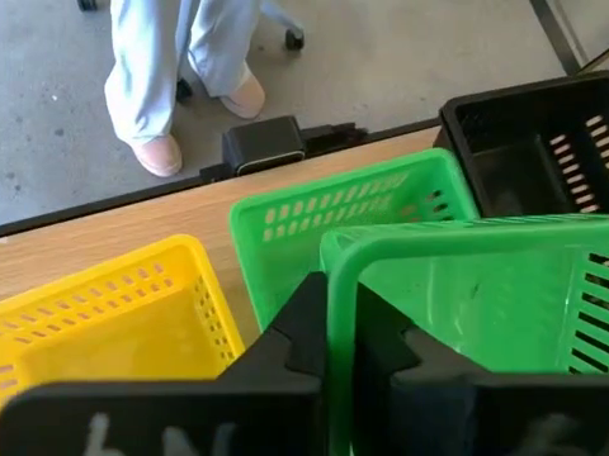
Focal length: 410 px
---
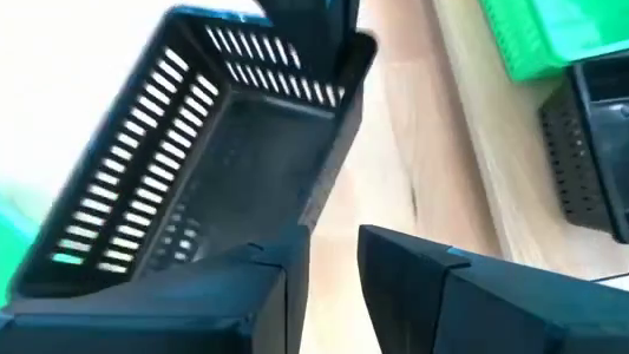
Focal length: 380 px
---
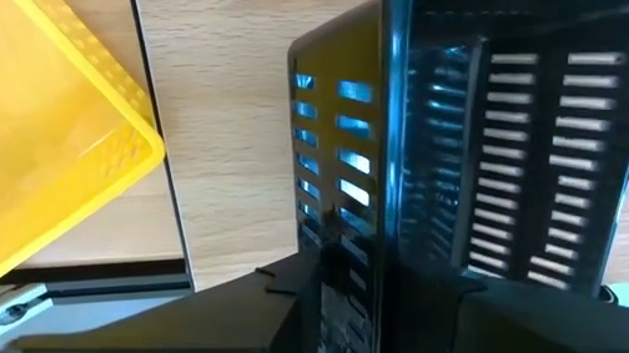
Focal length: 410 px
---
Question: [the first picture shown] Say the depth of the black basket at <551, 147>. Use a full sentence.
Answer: From the lens, the black basket at <551, 147> is about 26.6 centimeters away.

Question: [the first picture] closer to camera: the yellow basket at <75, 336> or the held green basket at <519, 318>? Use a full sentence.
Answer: Comparing the yellow basket at <75, 336> and the held green basket at <519, 318>, the smaller distance from the camera belongs to the held green basket.

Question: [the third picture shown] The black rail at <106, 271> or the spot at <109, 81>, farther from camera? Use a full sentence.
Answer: In terms of distance to the camera, between the black rail at <106, 271> and the spot at <109, 81> the larger belongs to the black rail at <106, 271>.

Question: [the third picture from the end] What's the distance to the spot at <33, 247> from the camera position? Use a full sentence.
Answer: The distance between the lens and the spot at <33, 247> is 22.0 centimeters.

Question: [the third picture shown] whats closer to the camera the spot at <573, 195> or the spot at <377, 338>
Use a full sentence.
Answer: Looking at the spot at <573, 195> and the spot at <377, 338>, the camera sits closer to the spot at <377, 338>.

